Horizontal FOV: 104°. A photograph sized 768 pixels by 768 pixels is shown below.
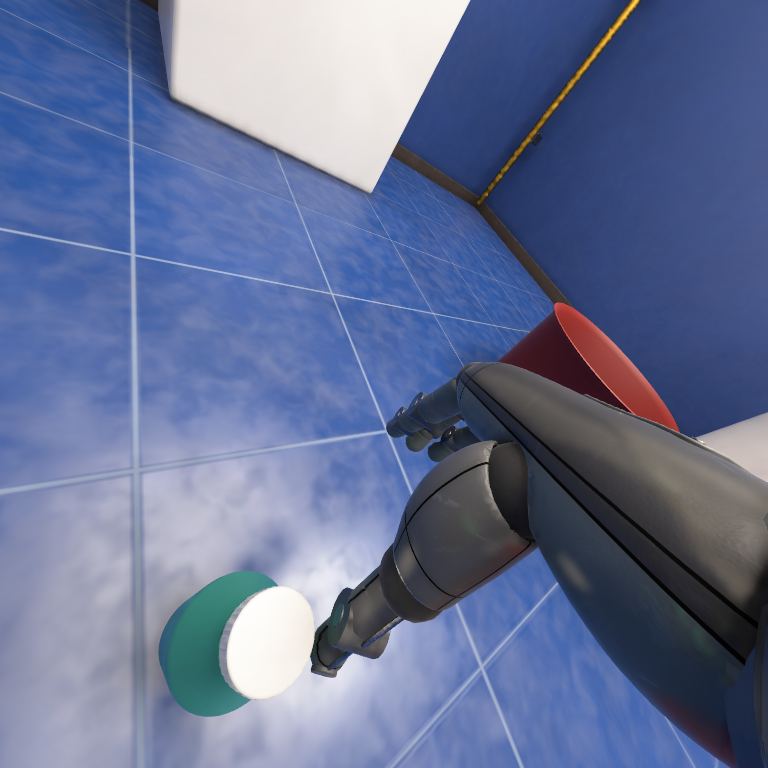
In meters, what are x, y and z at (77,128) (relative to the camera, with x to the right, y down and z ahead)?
(-0.517, -0.431, 0.500)

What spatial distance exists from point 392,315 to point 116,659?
648 millimetres

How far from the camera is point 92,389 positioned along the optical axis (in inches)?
12.13

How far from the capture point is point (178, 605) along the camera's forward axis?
0.255m

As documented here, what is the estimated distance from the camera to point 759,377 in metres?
1.186

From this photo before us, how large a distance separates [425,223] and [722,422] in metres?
1.526

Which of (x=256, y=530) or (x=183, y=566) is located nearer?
(x=183, y=566)

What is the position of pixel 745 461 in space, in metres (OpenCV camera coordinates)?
(0.824, 0.177, 0.676)

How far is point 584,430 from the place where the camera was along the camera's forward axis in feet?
0.231

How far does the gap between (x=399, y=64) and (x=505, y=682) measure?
1.309 meters

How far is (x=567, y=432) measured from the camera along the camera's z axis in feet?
0.238

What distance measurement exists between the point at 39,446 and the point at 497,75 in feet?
7.343

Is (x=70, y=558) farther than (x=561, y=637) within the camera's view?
No

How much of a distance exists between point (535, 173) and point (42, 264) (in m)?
2.315

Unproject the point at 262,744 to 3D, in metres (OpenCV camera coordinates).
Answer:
(-0.097, 0.289, 0.237)

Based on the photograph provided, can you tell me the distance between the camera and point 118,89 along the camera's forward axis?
0.624 metres

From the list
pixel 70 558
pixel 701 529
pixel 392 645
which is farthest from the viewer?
pixel 392 645

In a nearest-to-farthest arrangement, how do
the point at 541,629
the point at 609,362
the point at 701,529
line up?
the point at 701,529
the point at 541,629
the point at 609,362

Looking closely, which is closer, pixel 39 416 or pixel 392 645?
pixel 39 416

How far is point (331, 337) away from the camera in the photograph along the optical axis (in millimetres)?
549

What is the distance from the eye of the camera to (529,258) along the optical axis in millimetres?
1844

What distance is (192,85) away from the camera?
2.285ft

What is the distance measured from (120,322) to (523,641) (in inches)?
26.56
